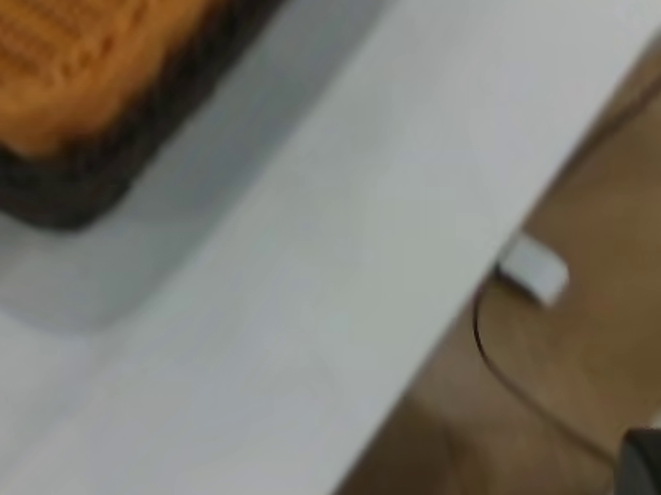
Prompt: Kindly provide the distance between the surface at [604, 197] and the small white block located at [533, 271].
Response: 20.3 cm

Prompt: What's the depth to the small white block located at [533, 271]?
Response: 142.8 cm

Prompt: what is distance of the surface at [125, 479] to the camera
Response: 37.6 cm

